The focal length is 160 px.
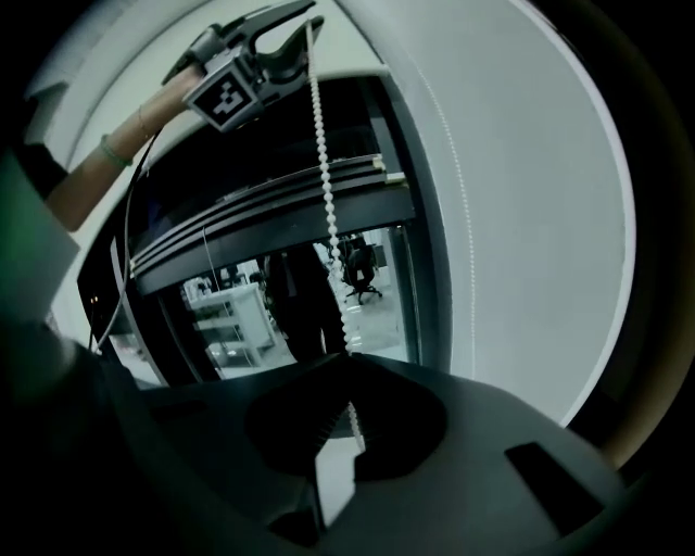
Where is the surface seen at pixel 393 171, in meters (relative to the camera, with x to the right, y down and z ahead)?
(0.080, -0.187, 0.261)

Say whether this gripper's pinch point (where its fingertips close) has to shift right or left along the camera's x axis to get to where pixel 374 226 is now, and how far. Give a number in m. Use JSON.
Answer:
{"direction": "right", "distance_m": 0.054}

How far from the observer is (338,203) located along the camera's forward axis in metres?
0.284

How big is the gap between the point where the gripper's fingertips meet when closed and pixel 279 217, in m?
0.271

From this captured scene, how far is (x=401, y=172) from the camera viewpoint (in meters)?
0.261

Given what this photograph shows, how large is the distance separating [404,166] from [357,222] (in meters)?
0.136

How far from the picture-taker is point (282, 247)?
30.0 cm

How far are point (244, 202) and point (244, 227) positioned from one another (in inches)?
1.94

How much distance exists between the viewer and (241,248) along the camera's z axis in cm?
29.7

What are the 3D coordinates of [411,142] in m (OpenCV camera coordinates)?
(0.107, -0.230, 0.229)

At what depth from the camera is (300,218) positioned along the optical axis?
288mm

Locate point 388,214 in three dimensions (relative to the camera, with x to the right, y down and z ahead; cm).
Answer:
(7.3, -11.3, 29.1)

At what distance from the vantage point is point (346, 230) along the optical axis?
0.296 metres

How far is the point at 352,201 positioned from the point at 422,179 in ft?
0.425

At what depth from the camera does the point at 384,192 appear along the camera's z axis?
0.281 m

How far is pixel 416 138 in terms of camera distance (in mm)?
225

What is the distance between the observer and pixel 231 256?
301mm

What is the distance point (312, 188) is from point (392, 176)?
0.476ft

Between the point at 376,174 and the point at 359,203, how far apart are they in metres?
0.062

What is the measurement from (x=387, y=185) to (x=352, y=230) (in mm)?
107
